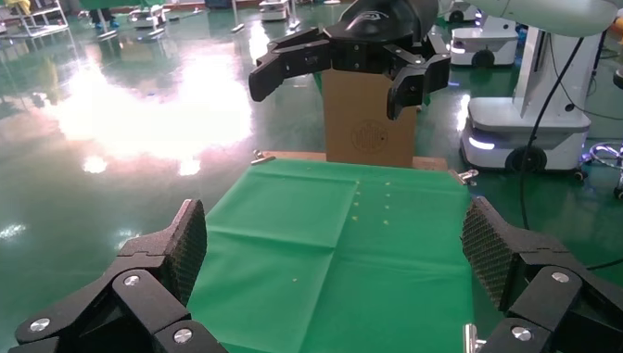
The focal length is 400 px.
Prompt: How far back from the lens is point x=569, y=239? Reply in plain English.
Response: The range from the camera to point x=569, y=239 is 179 cm.

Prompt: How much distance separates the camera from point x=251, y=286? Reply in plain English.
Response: In this image, the depth of point x=251, y=286 is roughly 72 cm.

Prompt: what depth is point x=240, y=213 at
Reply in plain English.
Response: Point x=240, y=213 appears at a camera distance of 90 cm.

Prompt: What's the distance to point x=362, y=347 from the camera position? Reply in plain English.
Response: The z-distance from the camera to point x=362, y=347 is 63 cm.

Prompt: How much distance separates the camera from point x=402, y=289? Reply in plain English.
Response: Seen from the camera, point x=402, y=289 lies at a depth of 73 cm.

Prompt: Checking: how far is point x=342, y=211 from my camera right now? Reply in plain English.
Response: The range from the camera to point x=342, y=211 is 92 cm.

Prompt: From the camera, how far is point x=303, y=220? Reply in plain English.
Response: The distance between the lens and point x=303, y=220 is 89 cm.

